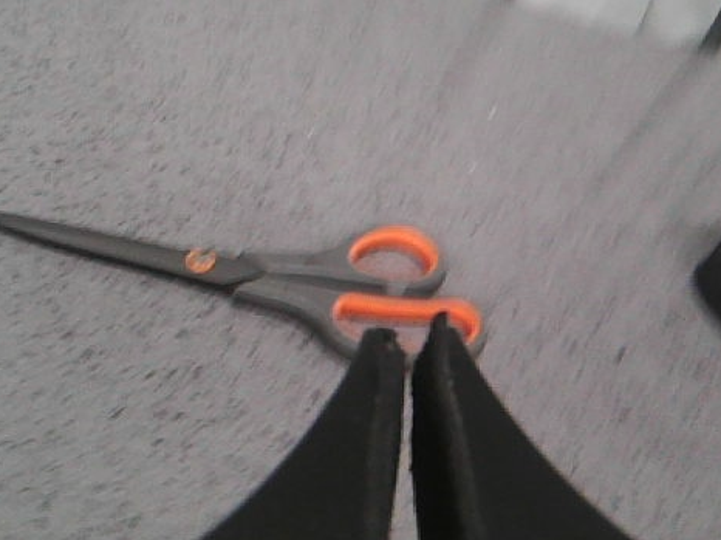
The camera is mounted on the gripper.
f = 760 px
Prompt: The scissors within 8 cm of the fingers' ends?
Response: No

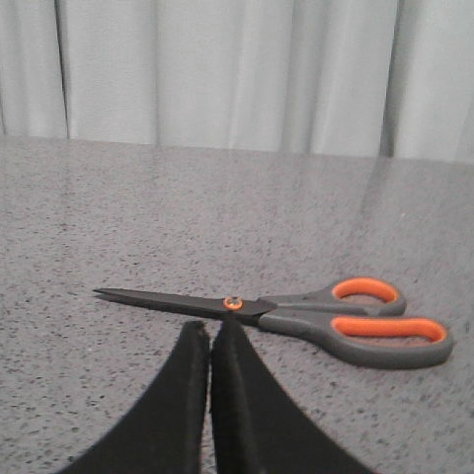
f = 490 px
Prompt: The scissors within 7.8 cm of the fingers' ends?
Response: No

